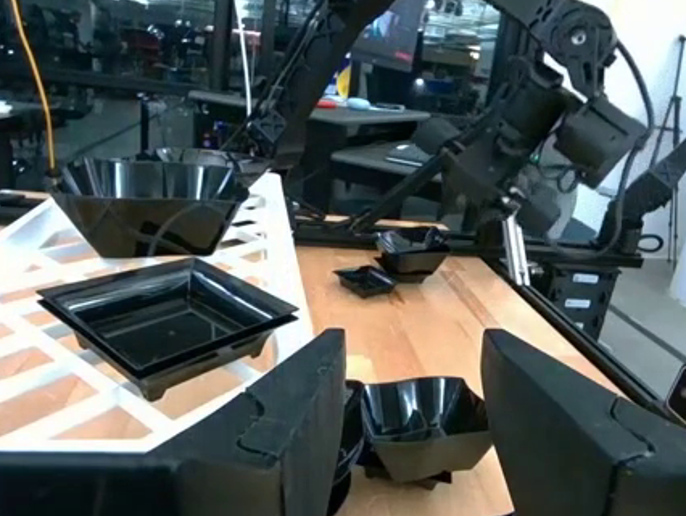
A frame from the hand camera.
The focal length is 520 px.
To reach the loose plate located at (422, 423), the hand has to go right.
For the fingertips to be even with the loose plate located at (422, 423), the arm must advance 18.9 centimetres.
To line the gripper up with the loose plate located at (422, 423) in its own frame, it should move 2.5 centimetres to the right and 16.3 centimetres down.
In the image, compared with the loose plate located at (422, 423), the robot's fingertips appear higher.
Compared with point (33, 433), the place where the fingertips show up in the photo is higher.
